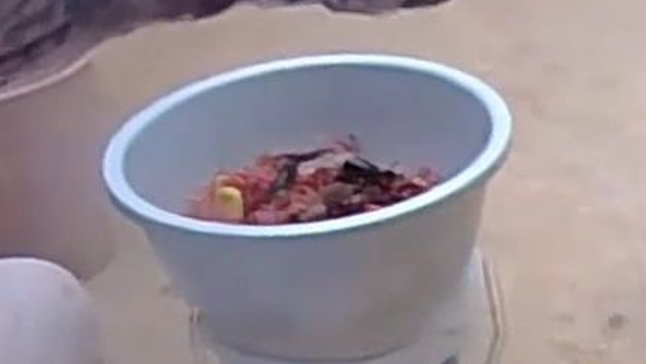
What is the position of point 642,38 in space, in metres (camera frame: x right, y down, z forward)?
(0.553, -0.248, 2.010)

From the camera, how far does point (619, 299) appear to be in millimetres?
1327

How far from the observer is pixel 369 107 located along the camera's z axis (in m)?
1.070

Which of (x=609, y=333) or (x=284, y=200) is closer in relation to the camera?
(x=284, y=200)

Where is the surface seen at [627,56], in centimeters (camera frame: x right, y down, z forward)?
(51.0, -21.0, 194.8)

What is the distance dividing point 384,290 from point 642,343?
48.1 centimetres

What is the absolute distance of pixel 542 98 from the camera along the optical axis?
183.3cm

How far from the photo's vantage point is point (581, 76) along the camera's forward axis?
190.5 cm

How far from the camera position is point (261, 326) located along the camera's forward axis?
93.0cm

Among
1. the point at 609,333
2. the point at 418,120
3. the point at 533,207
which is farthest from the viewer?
the point at 533,207

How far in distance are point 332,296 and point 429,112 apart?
0.810ft

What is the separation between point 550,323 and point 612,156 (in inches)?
15.69

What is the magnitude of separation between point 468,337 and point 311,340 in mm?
157

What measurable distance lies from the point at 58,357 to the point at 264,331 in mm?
265

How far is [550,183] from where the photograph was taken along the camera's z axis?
5.082 feet

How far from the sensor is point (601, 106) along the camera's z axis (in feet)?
5.897

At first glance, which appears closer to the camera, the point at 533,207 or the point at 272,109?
the point at 272,109

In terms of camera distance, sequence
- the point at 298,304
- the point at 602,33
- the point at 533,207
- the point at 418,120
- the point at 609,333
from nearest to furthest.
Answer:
the point at 298,304 → the point at 418,120 → the point at 609,333 → the point at 533,207 → the point at 602,33

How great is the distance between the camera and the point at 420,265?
883 mm

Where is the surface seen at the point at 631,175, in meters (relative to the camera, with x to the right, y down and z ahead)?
(0.415, -0.008, 1.564)

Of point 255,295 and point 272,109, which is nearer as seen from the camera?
point 255,295

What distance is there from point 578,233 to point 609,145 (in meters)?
0.247

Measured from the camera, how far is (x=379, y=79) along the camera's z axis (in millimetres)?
1078
